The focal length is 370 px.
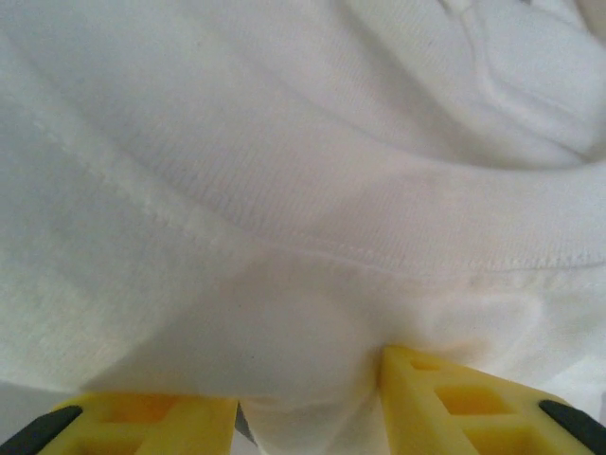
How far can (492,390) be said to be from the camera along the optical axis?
6.9 centimetres

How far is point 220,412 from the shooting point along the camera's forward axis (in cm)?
7.5

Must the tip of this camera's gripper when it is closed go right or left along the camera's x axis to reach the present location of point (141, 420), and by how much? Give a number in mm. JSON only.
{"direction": "left", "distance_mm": 30}

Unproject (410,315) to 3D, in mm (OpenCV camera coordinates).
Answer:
(25, 20, 86)

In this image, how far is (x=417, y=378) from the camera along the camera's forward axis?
0.072m

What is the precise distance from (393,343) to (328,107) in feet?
0.220

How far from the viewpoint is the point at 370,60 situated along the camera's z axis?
0.398 ft

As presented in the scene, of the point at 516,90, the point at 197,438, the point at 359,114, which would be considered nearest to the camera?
the point at 197,438

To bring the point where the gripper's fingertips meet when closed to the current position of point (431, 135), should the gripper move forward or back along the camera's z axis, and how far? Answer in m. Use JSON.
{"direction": "forward", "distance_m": 0.032}

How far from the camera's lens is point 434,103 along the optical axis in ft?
0.424

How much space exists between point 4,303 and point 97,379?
0.021m

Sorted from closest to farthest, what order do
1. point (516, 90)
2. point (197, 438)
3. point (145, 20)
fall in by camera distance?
point (197, 438) < point (145, 20) < point (516, 90)

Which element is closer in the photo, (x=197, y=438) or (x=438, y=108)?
(x=197, y=438)

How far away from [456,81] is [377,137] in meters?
0.047

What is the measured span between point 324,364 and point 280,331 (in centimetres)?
1.3

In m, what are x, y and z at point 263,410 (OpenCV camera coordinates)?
(-0.009, 0.040, 0.080)

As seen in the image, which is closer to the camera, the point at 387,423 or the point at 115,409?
the point at 115,409

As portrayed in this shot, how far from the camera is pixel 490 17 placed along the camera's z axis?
0.143m

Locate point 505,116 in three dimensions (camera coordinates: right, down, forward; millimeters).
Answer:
(76, -42, 139)

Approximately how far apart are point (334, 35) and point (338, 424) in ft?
0.356

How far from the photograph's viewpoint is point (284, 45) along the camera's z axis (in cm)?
10.3

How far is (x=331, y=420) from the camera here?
0.087 metres

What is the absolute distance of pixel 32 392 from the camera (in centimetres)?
8.5

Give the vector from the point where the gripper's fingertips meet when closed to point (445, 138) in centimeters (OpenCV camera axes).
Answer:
(4.7, -6.5, 3.4)

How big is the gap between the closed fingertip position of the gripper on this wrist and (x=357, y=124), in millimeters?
70

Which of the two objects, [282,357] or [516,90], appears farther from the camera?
[516,90]

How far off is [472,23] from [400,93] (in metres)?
0.048
